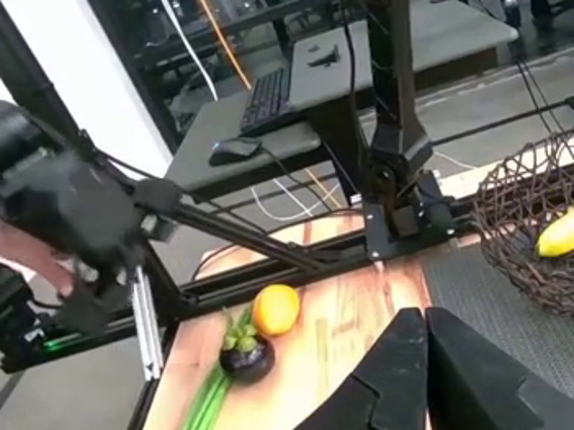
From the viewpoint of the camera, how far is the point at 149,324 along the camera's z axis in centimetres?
75.5

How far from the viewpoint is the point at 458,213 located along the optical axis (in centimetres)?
73.3

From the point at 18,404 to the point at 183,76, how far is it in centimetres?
221.8

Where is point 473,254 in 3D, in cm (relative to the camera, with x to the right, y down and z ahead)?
(24.6, 5.1, 66.8)

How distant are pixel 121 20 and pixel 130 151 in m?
0.828

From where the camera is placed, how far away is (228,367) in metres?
0.620

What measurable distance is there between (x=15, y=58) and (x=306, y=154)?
0.555 meters

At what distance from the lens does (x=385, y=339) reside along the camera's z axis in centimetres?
8.6

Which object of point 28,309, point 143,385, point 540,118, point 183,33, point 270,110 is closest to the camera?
point 143,385

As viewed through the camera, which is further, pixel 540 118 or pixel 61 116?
pixel 540 118

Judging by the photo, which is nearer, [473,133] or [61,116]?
[61,116]

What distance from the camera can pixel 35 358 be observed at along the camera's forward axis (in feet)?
2.842

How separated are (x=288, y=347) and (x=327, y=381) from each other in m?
0.093

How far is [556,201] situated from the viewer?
667mm

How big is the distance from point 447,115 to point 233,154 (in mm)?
2534

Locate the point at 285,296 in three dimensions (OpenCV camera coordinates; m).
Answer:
(0.000, 0.106, 0.691)

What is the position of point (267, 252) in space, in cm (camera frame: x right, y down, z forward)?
(-2.4, 5.3, 75.8)

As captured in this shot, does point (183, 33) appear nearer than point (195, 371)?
No

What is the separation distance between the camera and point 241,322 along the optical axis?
71.8 centimetres

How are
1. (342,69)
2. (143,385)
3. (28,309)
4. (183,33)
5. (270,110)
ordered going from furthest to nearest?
1. (183,33)
2. (270,110)
3. (342,69)
4. (28,309)
5. (143,385)

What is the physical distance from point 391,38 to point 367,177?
19.2 cm

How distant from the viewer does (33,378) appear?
2569mm

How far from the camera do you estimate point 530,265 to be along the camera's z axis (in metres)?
0.469
